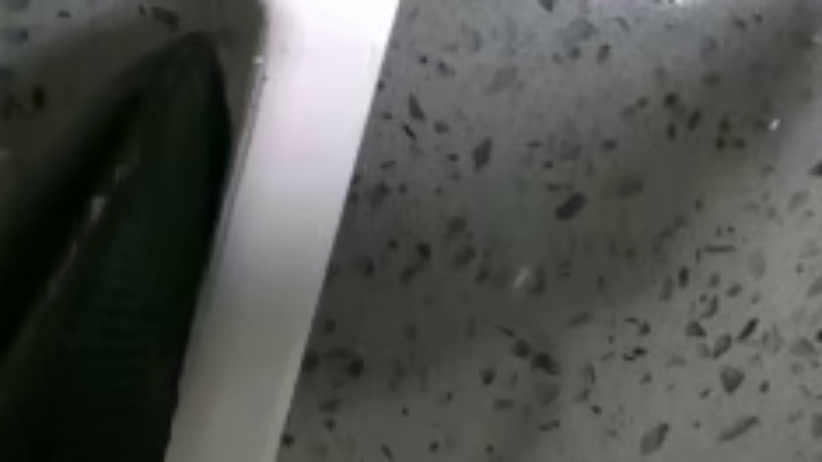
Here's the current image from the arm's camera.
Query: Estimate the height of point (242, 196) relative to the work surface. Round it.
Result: It's 0.03 meters up.
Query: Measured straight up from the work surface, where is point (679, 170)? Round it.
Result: Its height is 0.00 meters.
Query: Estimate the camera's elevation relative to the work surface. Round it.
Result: It's 0.14 meters up.
